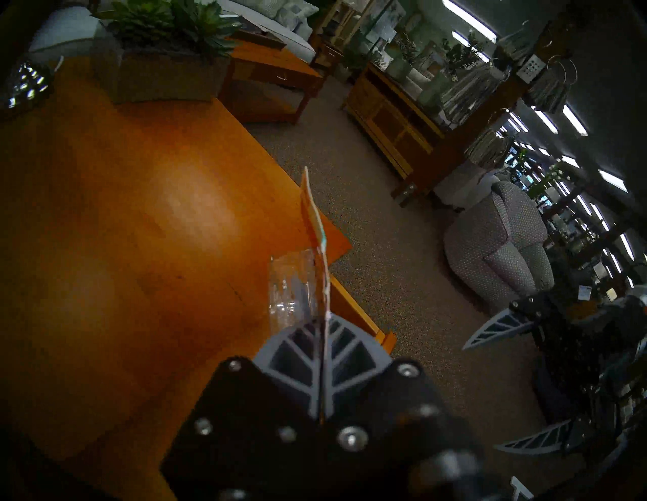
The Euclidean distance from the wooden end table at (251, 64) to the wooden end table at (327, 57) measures 201 cm.
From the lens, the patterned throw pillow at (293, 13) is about 221 cm away.
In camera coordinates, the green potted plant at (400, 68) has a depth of 259 cm.
